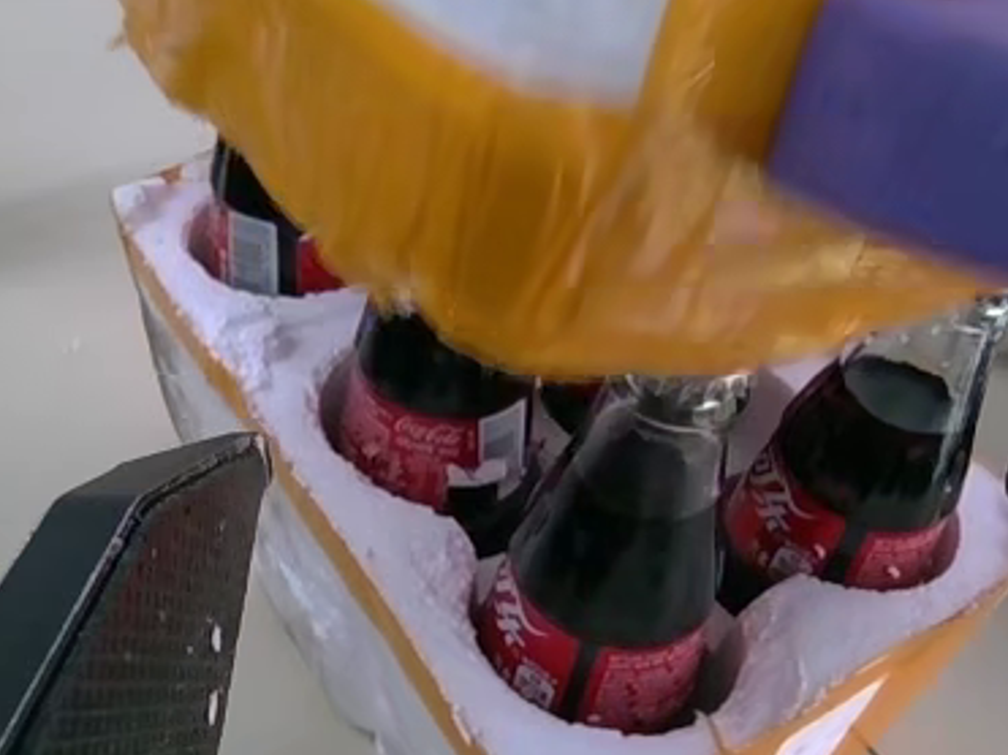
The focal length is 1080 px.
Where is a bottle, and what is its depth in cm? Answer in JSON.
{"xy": [596, 609], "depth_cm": 22.2}
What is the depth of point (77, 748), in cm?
6.4
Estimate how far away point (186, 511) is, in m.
0.083
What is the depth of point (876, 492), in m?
0.256
